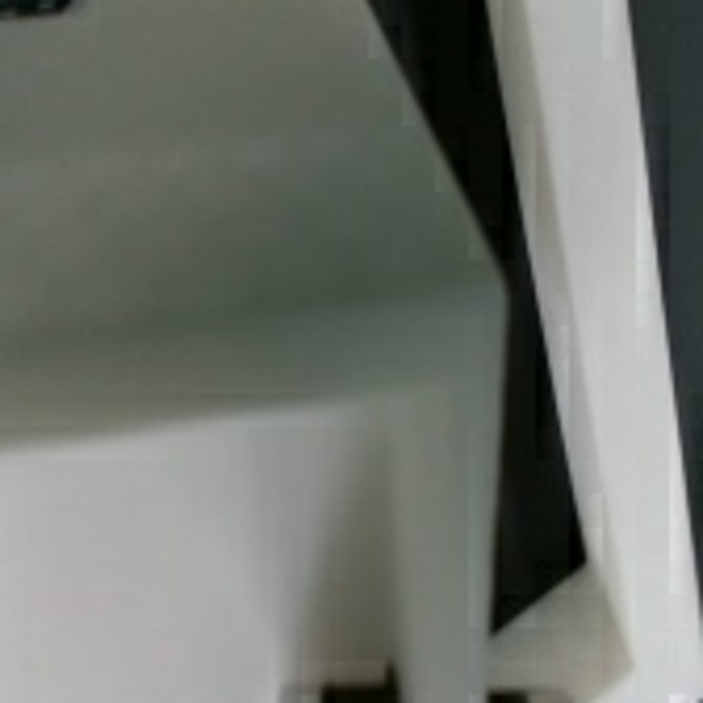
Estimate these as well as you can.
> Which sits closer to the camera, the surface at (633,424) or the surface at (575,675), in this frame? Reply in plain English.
Closer: the surface at (633,424)
